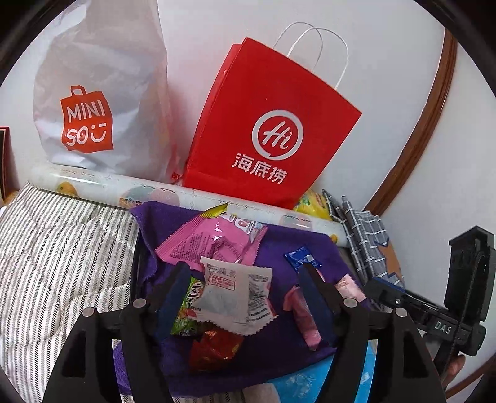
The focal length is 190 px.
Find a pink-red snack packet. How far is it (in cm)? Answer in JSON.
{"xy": [223, 237], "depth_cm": 19.2}
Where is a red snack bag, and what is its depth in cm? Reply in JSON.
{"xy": [217, 347], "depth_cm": 11.6}
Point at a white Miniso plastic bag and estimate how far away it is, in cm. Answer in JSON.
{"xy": [100, 104], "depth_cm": 14.8}
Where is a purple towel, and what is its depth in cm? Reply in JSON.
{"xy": [276, 352], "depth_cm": 17.0}
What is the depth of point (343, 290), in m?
0.234
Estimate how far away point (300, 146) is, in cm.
29.1
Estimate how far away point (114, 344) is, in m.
0.106
